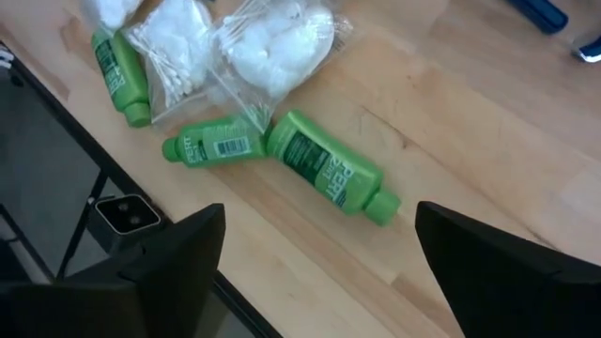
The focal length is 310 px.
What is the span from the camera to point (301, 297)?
0.242m

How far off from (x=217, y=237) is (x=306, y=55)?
0.480 feet

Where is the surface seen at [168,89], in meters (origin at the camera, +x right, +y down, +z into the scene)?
(-0.112, -0.068, 0.263)

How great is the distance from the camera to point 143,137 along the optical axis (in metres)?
0.306

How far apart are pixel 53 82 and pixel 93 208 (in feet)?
0.691

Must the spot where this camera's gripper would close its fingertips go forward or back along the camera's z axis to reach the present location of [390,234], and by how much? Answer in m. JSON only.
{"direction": "forward", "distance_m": 0.102}

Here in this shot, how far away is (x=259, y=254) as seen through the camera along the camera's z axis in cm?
25.6

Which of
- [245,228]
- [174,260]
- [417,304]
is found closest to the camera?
[174,260]

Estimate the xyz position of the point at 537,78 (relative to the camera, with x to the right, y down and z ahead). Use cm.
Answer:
(13.6, -5.1, 17.2)

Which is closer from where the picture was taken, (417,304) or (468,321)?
(468,321)

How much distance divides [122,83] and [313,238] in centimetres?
21.9

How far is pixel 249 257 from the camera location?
0.261 metres

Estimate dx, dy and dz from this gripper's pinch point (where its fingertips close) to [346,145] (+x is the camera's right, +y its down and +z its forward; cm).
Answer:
(2.4, -3.4, 11.1)

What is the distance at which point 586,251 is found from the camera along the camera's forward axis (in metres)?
0.167

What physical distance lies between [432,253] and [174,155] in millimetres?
224

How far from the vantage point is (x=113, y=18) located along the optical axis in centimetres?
27.1

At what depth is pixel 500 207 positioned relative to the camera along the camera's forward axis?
0.601 feet

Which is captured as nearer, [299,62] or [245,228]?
[299,62]

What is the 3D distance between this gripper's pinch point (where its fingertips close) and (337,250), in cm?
12.7

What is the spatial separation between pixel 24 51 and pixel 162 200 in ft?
0.974

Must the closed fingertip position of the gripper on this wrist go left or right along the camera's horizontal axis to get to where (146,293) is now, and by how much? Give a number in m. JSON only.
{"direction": "left", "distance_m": 0.041}

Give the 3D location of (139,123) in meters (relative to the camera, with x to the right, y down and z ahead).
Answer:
(-0.148, -0.042, 0.284)

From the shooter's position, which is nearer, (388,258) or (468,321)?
(468,321)

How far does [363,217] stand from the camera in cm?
21.8

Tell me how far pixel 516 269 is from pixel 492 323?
0.017 meters

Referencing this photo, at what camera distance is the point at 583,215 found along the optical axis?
6.58 inches

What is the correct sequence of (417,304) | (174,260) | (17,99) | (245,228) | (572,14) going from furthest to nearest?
(17,99) > (245,228) > (417,304) > (572,14) > (174,260)
